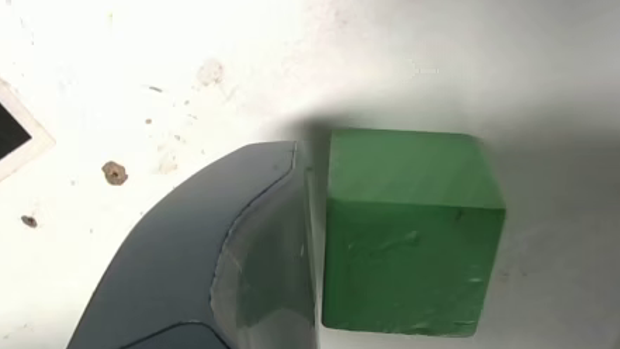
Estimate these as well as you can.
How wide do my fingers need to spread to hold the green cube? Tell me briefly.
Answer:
I'd put it at 3.8 cm.
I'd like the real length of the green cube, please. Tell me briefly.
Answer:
Around 5.4 cm long.
